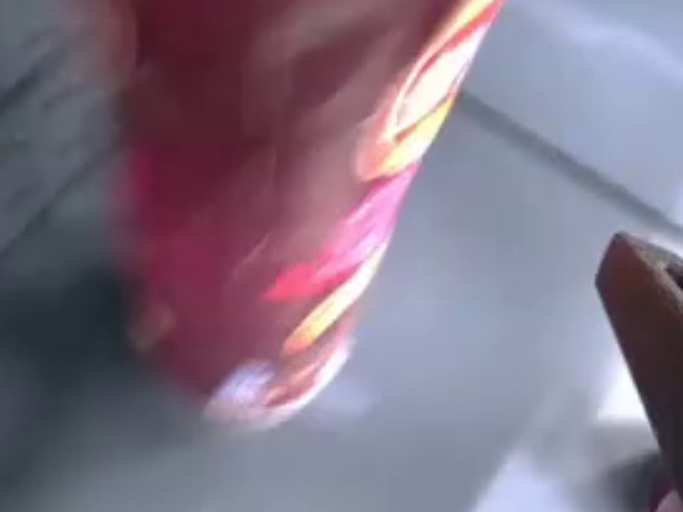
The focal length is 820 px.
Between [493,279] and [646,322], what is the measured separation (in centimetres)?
15.3

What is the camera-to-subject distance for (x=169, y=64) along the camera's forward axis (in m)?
0.102

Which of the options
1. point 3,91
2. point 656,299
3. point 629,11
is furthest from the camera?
point 629,11

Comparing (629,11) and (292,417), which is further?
(629,11)

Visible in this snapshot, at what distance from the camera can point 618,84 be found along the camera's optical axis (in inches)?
12.50

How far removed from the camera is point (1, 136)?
21.9 cm

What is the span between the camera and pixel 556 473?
0.806ft

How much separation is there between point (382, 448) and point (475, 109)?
127mm

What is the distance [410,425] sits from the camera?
24.6cm

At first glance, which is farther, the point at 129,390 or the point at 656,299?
the point at 129,390

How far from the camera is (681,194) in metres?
0.298

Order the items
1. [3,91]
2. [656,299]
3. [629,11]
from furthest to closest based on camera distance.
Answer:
1. [629,11]
2. [3,91]
3. [656,299]

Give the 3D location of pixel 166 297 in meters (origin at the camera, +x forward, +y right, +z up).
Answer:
(0.156, -0.033, -0.008)

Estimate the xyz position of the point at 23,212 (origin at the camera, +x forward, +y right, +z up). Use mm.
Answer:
(250, -98, 14)

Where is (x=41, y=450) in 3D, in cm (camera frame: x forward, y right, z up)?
(22.3, -8.4, -5.4)

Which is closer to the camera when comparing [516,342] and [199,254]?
[199,254]

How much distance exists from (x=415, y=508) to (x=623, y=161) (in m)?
0.141

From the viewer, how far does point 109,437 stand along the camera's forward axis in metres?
0.228

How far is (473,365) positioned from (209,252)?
13.9 centimetres

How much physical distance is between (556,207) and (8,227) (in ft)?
0.576

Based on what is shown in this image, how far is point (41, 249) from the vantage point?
252mm

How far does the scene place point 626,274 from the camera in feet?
0.414

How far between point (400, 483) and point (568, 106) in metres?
0.149
